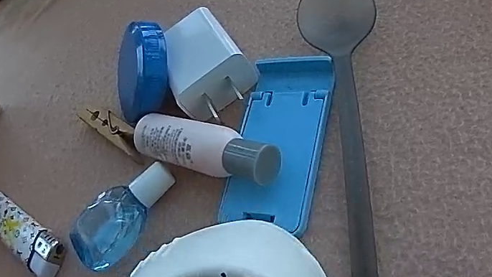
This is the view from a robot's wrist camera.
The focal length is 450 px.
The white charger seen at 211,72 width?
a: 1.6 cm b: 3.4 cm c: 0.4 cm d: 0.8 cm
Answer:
b
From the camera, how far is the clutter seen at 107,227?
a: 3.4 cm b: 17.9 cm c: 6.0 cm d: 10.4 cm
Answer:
b
